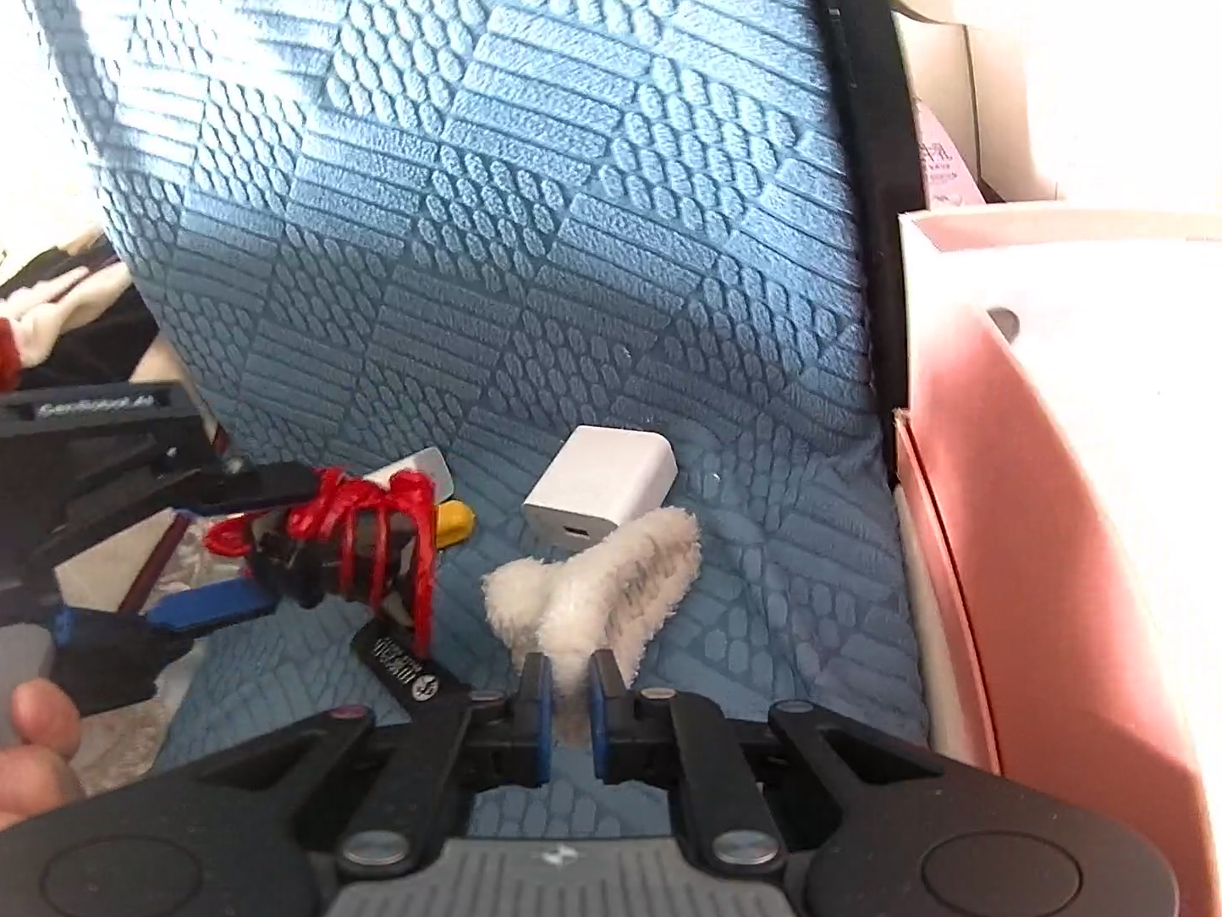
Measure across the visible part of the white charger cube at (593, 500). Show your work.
Actual size ≈ 5.9 cm
Opposite edges: (561, 546), (643, 431)
Apparent size = √((643 - 561)² + (546 - 431)²) = 141 px
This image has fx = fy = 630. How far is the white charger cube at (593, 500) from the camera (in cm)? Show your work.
Distance = focal length × actual size / apparent size = 630 × 5.9 / 141 = 26.4 cm
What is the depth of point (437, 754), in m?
0.075
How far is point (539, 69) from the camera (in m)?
0.174
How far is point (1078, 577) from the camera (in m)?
0.085
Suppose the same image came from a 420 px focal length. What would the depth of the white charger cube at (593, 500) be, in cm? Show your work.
Distance = focal length × actual size / apparent size = 420 × 5.9 / 141 = 17.6 cm
